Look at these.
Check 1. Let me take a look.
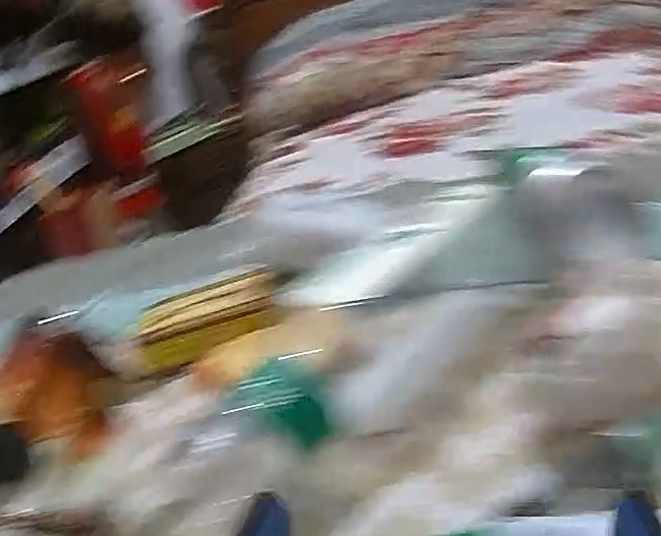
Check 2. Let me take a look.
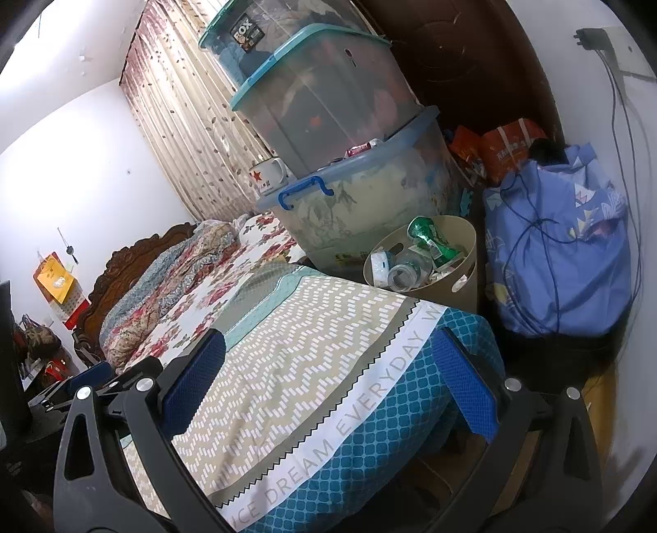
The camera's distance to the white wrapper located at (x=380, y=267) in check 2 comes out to 0.4 m.
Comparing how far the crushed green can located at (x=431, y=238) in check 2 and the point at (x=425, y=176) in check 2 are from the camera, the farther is the point at (x=425, y=176) in check 2.
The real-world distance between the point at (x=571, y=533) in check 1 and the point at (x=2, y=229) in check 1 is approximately 1.7 m.
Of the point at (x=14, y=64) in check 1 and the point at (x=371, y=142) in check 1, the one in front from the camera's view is the point at (x=371, y=142) in check 1.
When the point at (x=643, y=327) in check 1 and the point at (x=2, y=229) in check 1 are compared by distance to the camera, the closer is the point at (x=643, y=327) in check 1.
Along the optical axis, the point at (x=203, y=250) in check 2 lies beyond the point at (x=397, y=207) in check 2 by 1.1 m.
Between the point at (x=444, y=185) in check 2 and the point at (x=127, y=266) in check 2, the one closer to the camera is the point at (x=444, y=185) in check 2.
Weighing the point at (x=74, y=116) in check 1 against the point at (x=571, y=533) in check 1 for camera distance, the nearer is the point at (x=571, y=533) in check 1.
